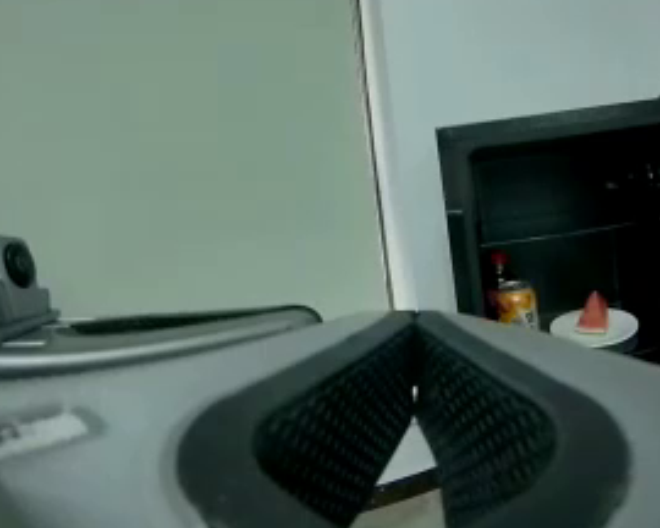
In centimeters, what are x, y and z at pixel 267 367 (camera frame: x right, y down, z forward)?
(-1.3, 2.2, 8.5)

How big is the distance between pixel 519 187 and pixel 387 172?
42.8 cm

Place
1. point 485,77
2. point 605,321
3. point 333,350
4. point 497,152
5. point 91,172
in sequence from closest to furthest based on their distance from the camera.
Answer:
point 333,350
point 497,152
point 605,321
point 485,77
point 91,172

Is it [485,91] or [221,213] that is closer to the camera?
[485,91]

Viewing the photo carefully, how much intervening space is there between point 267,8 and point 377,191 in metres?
0.673

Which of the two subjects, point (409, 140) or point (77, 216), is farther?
point (77, 216)

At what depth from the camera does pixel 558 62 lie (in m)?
0.900

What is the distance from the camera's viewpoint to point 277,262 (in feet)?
3.711

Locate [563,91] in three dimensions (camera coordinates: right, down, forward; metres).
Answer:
(0.732, -0.504, 0.920)

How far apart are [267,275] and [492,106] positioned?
816 mm

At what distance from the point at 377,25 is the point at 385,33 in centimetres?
5.4

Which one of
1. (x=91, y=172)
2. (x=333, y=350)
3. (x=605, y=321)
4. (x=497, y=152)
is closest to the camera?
(x=333, y=350)

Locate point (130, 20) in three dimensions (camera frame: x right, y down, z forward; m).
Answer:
(-0.643, -0.663, 0.923)

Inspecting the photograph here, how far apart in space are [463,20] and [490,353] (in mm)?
1079

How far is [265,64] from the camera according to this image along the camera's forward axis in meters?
1.003

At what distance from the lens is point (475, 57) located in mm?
868

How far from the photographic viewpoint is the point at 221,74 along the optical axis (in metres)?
0.996

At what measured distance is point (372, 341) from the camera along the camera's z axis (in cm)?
10.3

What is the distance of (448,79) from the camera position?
0.875 meters

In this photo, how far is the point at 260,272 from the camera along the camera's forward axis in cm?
112.8

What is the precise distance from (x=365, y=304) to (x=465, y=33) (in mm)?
876

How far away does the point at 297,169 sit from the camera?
108.4cm

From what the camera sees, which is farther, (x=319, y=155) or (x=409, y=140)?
(x=319, y=155)
